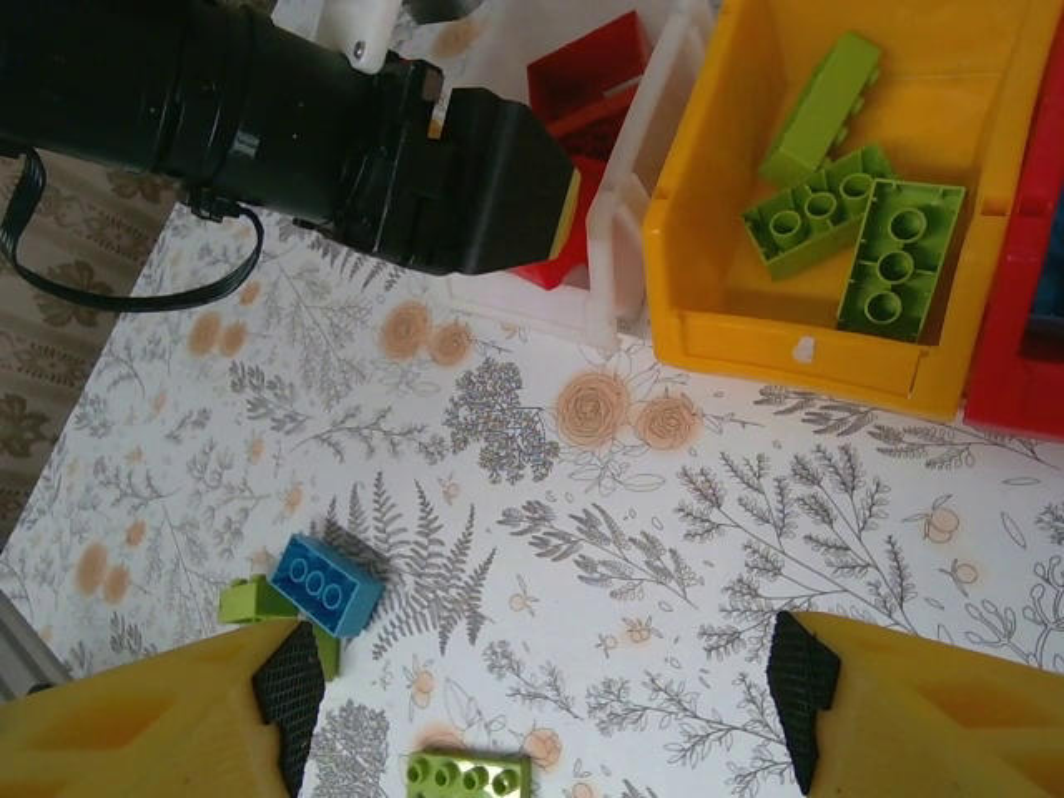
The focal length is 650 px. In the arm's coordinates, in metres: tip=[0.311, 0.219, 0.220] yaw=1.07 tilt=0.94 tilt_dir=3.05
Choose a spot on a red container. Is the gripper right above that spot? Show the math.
Red container: pixel (1018, 374)
Spot straight below the gripper: (782, 656)
Gap right in the picture ~ 0.094 m
Gap up in the picture ~ 0.084 m
Picture right, in the arm's axes = (cos(yaw), sin(yaw)) = (cos(1.07), sin(1.07)) = (0.480, 0.877)
Picture up, in the arm's axes = (-sin(yaw), cos(yaw)) = (-0.877, 0.480)
Move = gap right * picture right + gap up * picture up = 0.094 * (0.480, 0.877) + 0.084 * (-0.877, 0.480) = (-0.029, 0.123) m
Target = tip + move = (0.311, 0.219) + (-0.029, 0.123) = (0.282, 0.342) m
Length of the move = sqrt((-0.029)**2 + 0.123**2) = 0.126 m
Lined up (within 0.02 m)? 0.126 >= 0.02, so no
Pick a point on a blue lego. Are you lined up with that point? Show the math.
Blue lego: pixel (316, 577)
Spot straight below the gripper: (782, 656)
Gap right in the picture ~ -0.241 m
Gap up in the picture ~ 0.046 m
Picture right, in the arm's axes = (cos(yaw), sin(yaw)) = (cos(1.07), sin(1.07)) = (0.480, 0.877)
Picture up, in the arm's axes = (-sin(yaw), cos(yaw)) = (-0.877, 0.480)
Move = gap right * picture right + gap up * picture up = -0.241 * (0.480, 0.877) + 0.046 * (-0.877, 0.480) = (-0.156, -0.189) m
Target = tip + move = (0.311, 0.219) + (-0.156, -0.189) = (0.155, 0.030) m
Length of the move = sqrt((-0.156)**2 + (-0.189)**2) = 0.245 m
Lined up (within 0.02 m)? 0.245 >= 0.02, so no
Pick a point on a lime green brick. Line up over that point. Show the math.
Lime green brick: pixel (815, 128)
Spot straight below the gripper: (782, 656)
Gap right in the picture ~ 0.054 m
Gap up in the picture ~ 0.216 m
Picture right, in the arm's axes = (cos(yaw), sin(yaw)) = (cos(1.07), sin(1.07)) = (0.480, 0.877)
Picture up, in the arm's axes = (-sin(yaw), cos(yaw)) = (-0.877, 0.480)
Move = gap right * picture right + gap up * picture up = 0.054 * (0.480, 0.877) + 0.216 * (-0.877, 0.480) = (-0.164, 0.151) m
Target = tip + move = (0.311, 0.219) + (-0.164, 0.151) = (0.147, 0.370) m
Length of the move = sqrt((-0.164)**2 + 0.151**2) = 0.223 m
Already lined up (within 0.02 m)? 0.223 >= 0.02, so no
